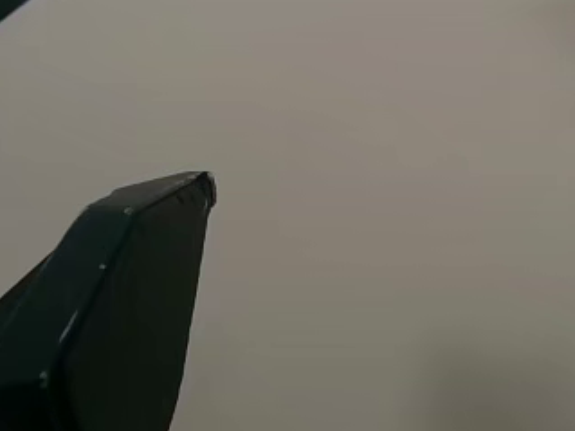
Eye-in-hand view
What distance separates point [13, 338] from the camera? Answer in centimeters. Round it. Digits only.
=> 7
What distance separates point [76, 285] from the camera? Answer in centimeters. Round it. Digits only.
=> 7
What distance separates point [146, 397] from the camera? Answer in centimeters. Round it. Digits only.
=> 8
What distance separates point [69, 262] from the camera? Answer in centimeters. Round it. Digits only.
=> 7
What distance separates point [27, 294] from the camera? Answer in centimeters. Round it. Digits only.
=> 7
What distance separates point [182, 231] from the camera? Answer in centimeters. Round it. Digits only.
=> 9
